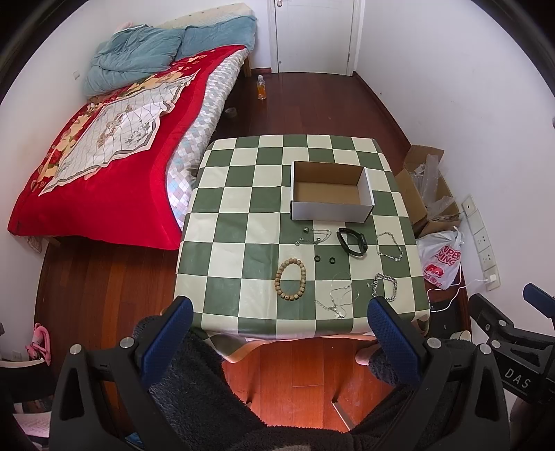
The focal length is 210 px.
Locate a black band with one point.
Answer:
(352, 241)

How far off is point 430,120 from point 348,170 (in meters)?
1.002

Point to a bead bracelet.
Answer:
[291, 280]

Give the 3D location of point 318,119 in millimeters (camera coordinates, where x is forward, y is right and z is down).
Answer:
(1430, 301, -878)

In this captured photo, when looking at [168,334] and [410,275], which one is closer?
[168,334]

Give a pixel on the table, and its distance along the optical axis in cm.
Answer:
(222, 243), 47.7 cm

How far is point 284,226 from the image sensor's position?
0.491 metres

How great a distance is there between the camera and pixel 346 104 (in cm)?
156.1

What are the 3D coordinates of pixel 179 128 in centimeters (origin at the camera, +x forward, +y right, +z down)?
(64.3, -36.6, -39.1)

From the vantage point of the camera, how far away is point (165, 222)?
2.030 ft

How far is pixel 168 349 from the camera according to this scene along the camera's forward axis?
7.5 cm

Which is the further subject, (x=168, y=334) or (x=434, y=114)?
(x=434, y=114)

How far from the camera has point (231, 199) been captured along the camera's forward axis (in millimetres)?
533

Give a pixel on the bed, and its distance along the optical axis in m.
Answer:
(104, 156), 0.632 m

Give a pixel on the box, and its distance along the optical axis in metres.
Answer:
(331, 211), 0.456 metres

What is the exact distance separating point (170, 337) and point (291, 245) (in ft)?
1.311

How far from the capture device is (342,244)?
0.455m

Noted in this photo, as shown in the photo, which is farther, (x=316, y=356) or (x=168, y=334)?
(x=316, y=356)

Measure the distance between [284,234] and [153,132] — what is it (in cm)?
61.8

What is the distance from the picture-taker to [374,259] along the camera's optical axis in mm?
447

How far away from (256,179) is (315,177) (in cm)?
15.7

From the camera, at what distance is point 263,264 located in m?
0.451
